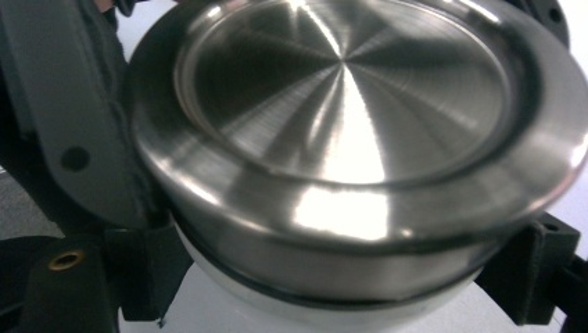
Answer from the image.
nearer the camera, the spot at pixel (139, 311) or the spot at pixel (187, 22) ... The spot at pixel (139, 311).
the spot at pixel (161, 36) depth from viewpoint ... 9 cm.
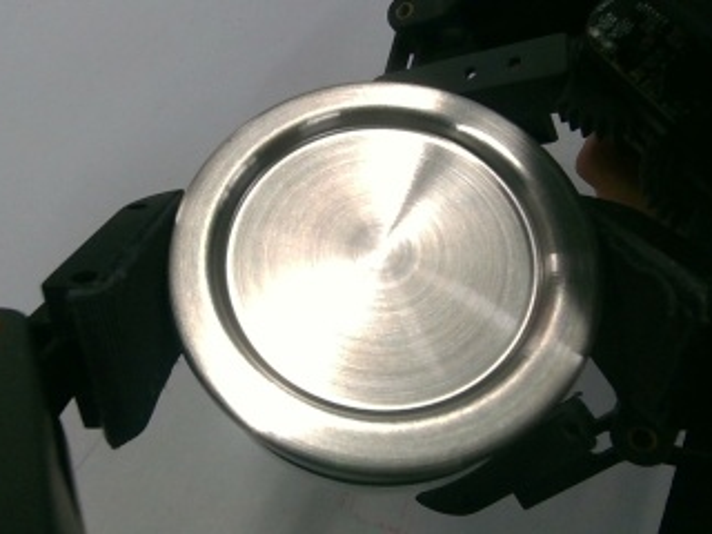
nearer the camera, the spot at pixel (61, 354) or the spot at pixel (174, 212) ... The spot at pixel (61, 354).
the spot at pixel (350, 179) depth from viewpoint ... 9 cm.
